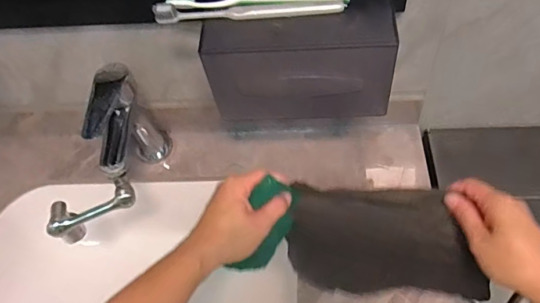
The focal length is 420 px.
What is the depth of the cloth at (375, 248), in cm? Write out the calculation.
Edges: (286, 239), (469, 248)
Real size: about 19.4 cm
Size in pixels = sqrt((469 - 286)^2 + (248 - 239)^2) = 183 px
Depth = focal length * real size / size in pixels = 420 * 19.4 / 183 = 44.5 cm
